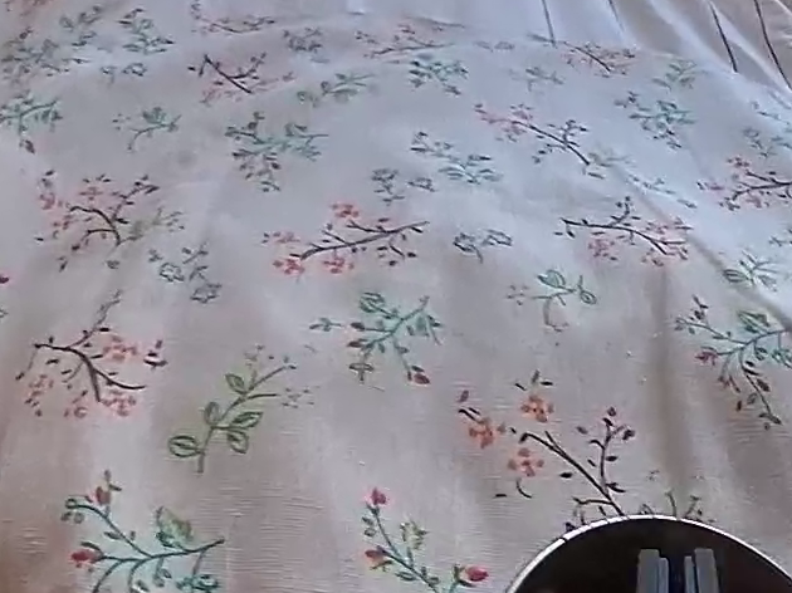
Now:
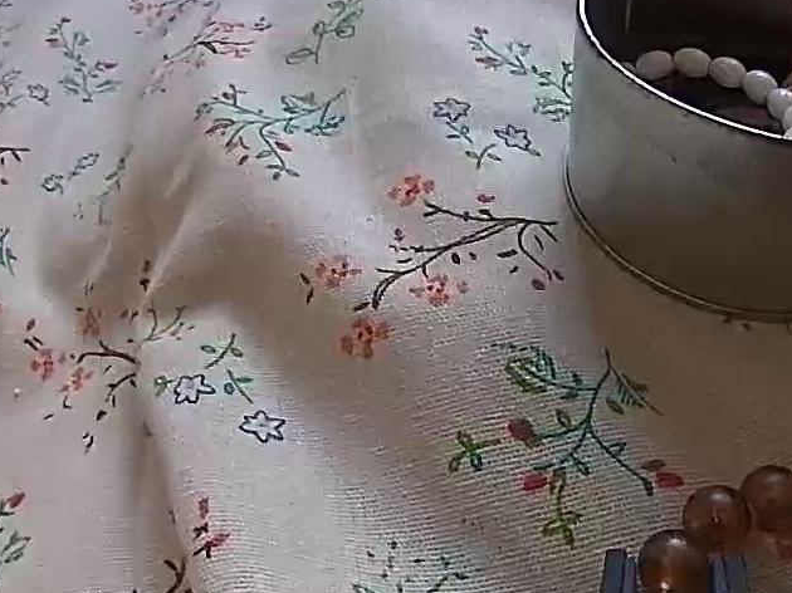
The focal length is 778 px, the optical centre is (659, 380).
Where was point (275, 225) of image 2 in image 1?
out of view
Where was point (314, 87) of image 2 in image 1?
[193, 511]
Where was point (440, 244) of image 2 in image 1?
out of view
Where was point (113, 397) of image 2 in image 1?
out of view
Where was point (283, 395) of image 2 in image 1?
out of view
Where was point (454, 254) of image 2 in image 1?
out of view
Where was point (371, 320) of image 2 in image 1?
out of view
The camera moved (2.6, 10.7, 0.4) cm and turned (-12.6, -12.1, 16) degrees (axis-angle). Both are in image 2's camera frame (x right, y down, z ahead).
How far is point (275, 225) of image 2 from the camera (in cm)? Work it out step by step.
Match in image 1: out of view, so can't triangulate
Depth ≈ 16.0 cm
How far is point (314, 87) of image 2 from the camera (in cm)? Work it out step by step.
Match in image 1: (193, 511)
Lens distortion: too large to triangulate
Depth ≈ 20.1 cm
